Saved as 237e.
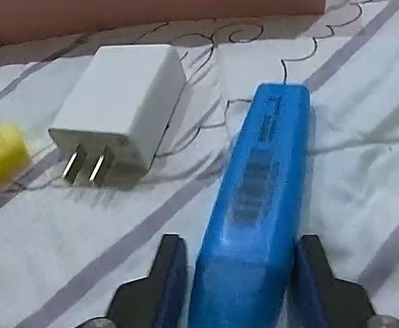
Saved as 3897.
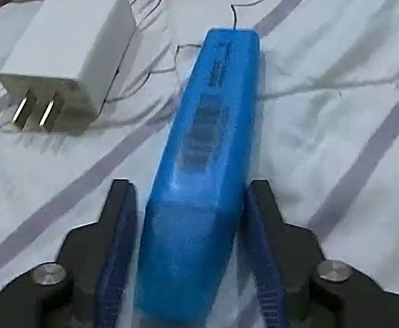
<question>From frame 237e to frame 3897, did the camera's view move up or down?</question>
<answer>Down</answer>
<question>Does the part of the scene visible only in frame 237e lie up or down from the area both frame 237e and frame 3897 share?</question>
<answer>Up</answer>
